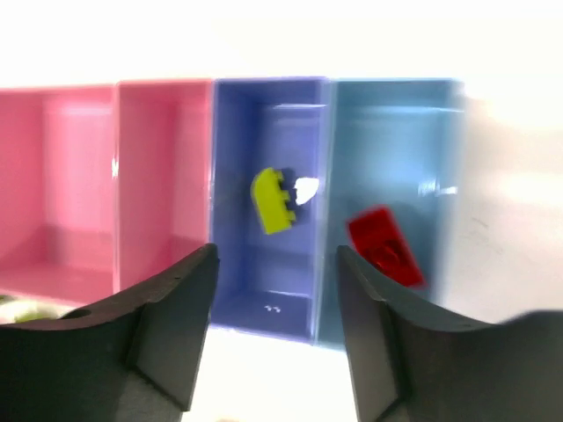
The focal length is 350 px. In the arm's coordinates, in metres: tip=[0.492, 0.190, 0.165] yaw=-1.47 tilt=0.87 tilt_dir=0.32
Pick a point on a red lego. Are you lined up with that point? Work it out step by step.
Red lego: pixel (378, 241)
Going straight down, the gripper lands at: (324, 227)
Error right in the image ≈ 0.042 m
Error up in the image ≈ -0.006 m
Image right, in the arm's axes = (cos(yaw), sin(yaw)) = (cos(-1.47), sin(-1.47)) = (0.101, -0.995)
Image up, in the arm's axes = (-sin(yaw), cos(yaw)) = (0.995, 0.101)
Move = error right × image right + error up × image up = 0.042 × (0.101, -0.995) + (-0.006) × (0.995, 0.101) = (-0.002, -0.042) m
Goal = tip + move = (0.492, 0.190) + (-0.002, -0.042) = (0.490, 0.148) m
Length of the move = √((-0.002)² + (-0.042)²) = 0.042 m
Lined up (within 0.02 m)? 0.042 ≥ 0.02, so no
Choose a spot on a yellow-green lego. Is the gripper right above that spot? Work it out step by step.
Yellow-green lego: pixel (268, 197)
Going straight down, the gripper lands at: (324, 227)
Error right in the image ≈ -0.039 m
Error up in the image ≈ 0.023 m
Image right, in the arm's axes = (cos(yaw), sin(yaw)) = (cos(-1.47), sin(-1.47)) = (0.101, -0.995)
Image up, in the arm's axes = (-sin(yaw), cos(yaw)) = (0.995, 0.101)
Move = error right × image right + error up × image up = -0.039 × (0.101, -0.995) + 0.023 × (0.995, 0.101) = (0.019, 0.041) m
Goal = tip + move = (0.492, 0.190) + (0.019, 0.041) = (0.511, 0.231) m
Length of the move = √(0.019² + 0.041²) = 0.045 m
Lined up (within 0.02 m)? 0.045 ≥ 0.02, so no
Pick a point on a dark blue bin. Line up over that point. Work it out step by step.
Dark blue bin: pixel (270, 120)
Going straight down, the gripper lands at: (324, 227)
Error right in the image ≈ -0.046 m
Error up in the image ≈ 0.087 m
Image right, in the arm's axes = (cos(yaw), sin(yaw)) = (cos(-1.47), sin(-1.47)) = (0.101, -0.995)
Image up, in the arm's axes = (-sin(yaw), cos(yaw)) = (0.995, 0.101)
Move = error right × image right + error up × image up = -0.046 × (0.101, -0.995) + 0.087 × (0.995, 0.101) = (0.082, 0.055) m
Goal = tip + move = (0.492, 0.190) + (0.082, 0.055) = (0.574, 0.245) m
Length of the move = √(0.082² + 0.055²) = 0.099 m
Already lined up (within 0.02 m)? 0.099 ≥ 0.02, so no
